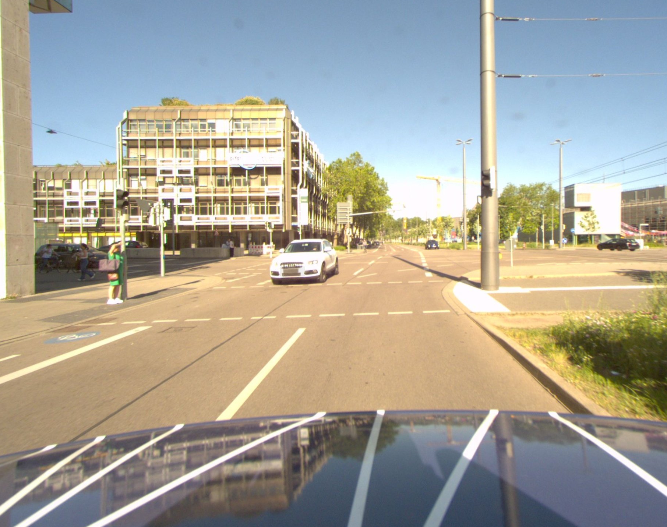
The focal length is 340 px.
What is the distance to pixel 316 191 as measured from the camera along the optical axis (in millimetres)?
58946

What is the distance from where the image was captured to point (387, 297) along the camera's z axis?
913 cm

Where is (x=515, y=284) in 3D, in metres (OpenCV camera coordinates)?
(5.80, 0.69, 9.97)

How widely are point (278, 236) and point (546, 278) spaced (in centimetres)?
6050

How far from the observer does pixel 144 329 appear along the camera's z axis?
7.70 meters

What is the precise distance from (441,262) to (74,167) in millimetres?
59962

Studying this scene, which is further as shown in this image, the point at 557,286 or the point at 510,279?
the point at 510,279

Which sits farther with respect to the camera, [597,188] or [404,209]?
[597,188]

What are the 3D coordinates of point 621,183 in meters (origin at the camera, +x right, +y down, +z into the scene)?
(60.98, -16.75, 61.86)

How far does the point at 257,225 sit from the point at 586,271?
143ft

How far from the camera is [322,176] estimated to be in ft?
217

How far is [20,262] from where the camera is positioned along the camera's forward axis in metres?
11.8

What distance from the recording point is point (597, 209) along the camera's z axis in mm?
63327

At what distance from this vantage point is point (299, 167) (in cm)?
4910

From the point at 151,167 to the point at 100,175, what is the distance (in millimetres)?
9901

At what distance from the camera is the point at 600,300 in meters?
7.12

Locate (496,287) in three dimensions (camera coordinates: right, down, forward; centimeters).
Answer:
(434, 64, 839)

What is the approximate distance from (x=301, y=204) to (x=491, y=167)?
140 ft

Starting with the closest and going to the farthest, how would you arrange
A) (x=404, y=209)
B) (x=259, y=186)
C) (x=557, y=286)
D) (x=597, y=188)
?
1. (x=557, y=286)
2. (x=404, y=209)
3. (x=259, y=186)
4. (x=597, y=188)

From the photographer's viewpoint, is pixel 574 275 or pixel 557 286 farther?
pixel 574 275

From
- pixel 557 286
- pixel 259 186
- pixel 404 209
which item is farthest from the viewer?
pixel 259 186

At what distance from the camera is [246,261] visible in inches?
1058

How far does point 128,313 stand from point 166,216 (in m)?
9.11
